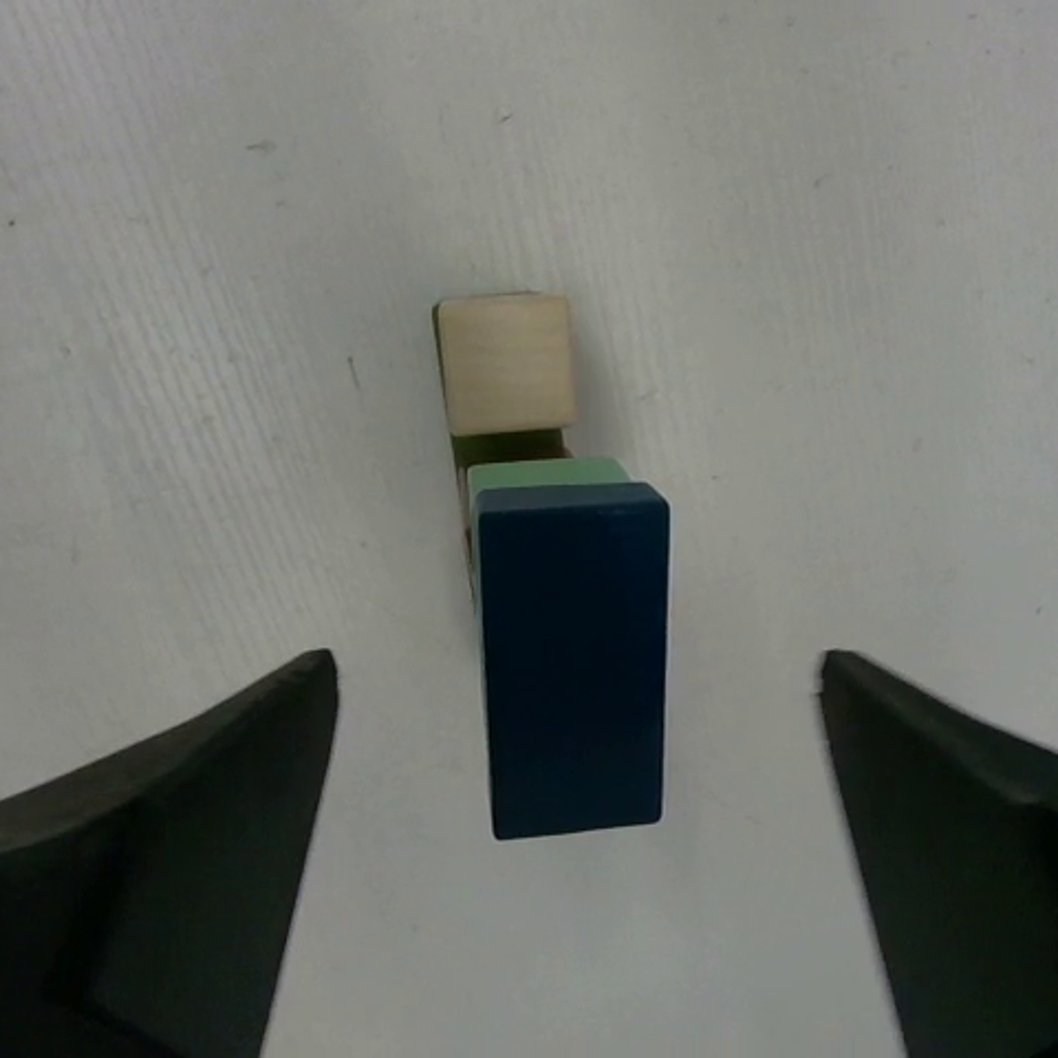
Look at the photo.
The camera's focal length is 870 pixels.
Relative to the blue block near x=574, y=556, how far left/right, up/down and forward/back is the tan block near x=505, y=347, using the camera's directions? left 16 mm / up 45 mm / forward 49 mm
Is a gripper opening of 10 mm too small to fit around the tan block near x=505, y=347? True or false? true
